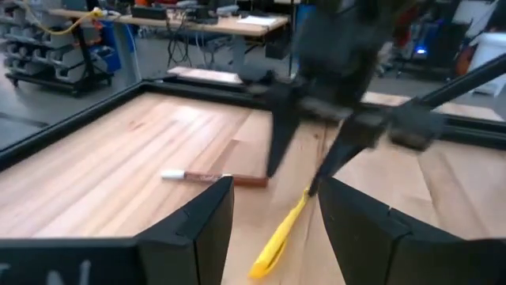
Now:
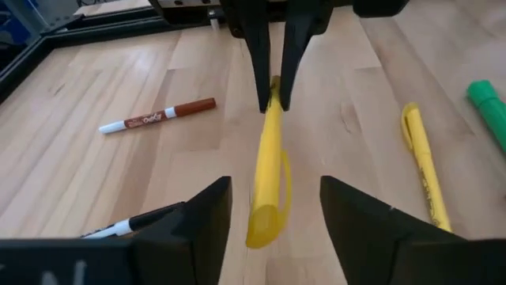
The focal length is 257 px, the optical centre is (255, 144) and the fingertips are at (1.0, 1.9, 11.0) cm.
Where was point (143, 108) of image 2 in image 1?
[202, 166]
